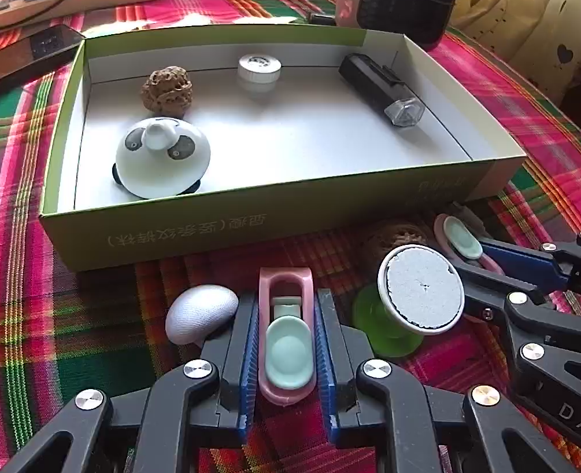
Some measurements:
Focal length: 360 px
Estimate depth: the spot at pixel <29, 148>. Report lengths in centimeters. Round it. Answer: 16 cm
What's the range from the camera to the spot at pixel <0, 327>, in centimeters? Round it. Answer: 10 cm
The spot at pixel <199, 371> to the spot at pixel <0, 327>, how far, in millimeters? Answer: 96 mm
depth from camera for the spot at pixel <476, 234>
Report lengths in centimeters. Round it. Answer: 16 cm
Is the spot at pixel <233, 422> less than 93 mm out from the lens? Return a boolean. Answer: true
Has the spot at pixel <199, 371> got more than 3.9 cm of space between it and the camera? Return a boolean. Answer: true
